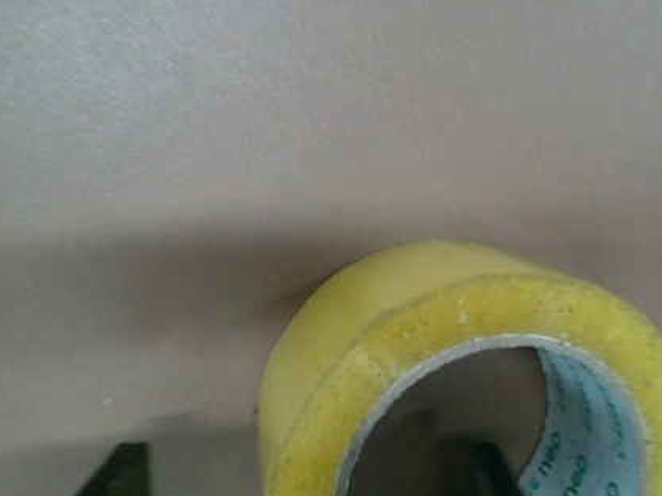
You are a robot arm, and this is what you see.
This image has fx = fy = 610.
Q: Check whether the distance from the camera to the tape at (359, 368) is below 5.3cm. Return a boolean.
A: False
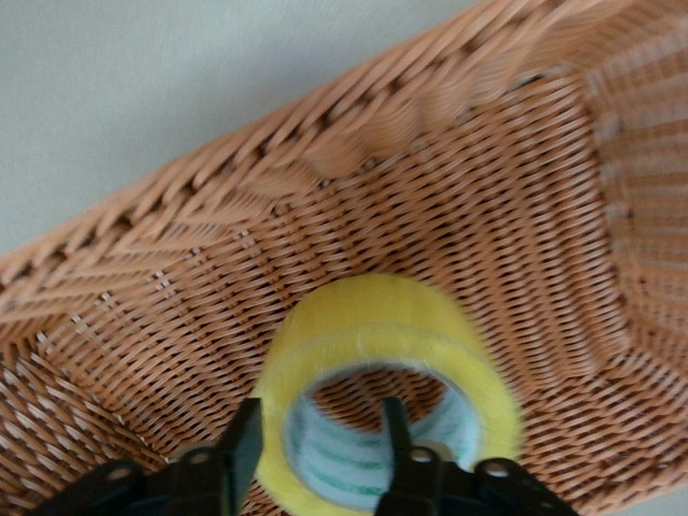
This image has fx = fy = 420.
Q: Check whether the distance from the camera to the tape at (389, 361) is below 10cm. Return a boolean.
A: False
